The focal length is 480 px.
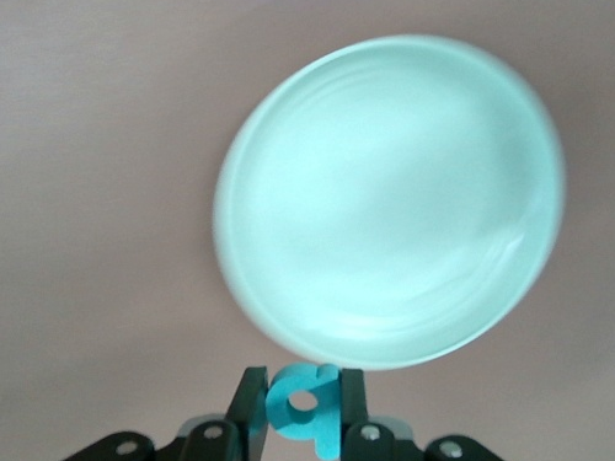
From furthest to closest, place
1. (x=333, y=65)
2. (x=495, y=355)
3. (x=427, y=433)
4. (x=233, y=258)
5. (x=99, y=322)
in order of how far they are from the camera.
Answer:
(x=427, y=433)
(x=495, y=355)
(x=99, y=322)
(x=233, y=258)
(x=333, y=65)

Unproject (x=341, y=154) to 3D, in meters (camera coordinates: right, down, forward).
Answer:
(0.020, -0.044, 0.275)

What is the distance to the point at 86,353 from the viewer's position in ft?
1.037

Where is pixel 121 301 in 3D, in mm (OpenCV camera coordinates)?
(-116, 44, 304)

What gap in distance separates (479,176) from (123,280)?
0.227 meters

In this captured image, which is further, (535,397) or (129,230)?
(535,397)

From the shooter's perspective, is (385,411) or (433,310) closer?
(433,310)

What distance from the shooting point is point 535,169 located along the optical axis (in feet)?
0.890

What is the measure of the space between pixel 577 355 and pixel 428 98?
231mm

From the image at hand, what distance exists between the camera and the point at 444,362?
1.110 ft

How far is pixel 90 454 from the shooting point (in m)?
0.112

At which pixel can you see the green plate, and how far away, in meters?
(386, 198), 0.287 meters

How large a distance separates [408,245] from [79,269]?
202mm

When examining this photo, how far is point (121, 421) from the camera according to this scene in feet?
1.107

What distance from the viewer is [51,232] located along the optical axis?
0.285m

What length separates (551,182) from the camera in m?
0.268

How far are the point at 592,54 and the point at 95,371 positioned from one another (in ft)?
1.206

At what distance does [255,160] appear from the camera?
26.7 cm
